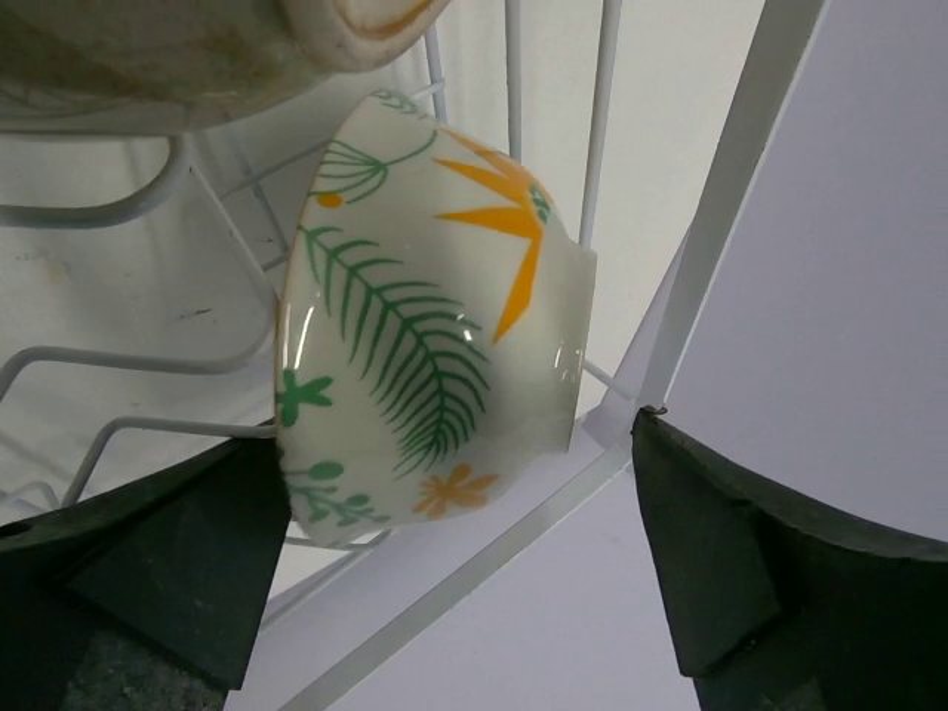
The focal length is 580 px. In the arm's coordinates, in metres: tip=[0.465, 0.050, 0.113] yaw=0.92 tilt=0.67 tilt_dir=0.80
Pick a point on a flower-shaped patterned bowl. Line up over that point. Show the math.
Flower-shaped patterned bowl: at (436, 307)
Going straight down, the gripper lands at: (287, 217)
Offset right in the image ≈ -0.006 m (as if seen from straight overhead; perspective puts the point's pixel right of the landing spot)
Offset up in the image ≈ 0.054 m (as if seen from straight overhead; perspective puts the point's pixel below the landing spot)
Image right, in the arm's axes = (cos(yaw), sin(yaw)) = (cos(0.92), sin(0.92)) = (0.606, 0.796)
Image up, in the arm's axes = (-sin(yaw), cos(yaw)) = (-0.796, 0.606)
Move = offset right × image right + offset up × image up = -0.006 × (0.606, 0.796) + 0.054 × (-0.796, 0.606) = (-0.047, 0.028) m
Goal = tip + move = (0.465, 0.050) + (-0.047, 0.028) = (0.418, 0.078) m
Distance to move = √((-0.047)² + 0.028²) = 0.055 m
Lined up before the move (within 0.02 m)? 0.055 ≥ 0.02, so no
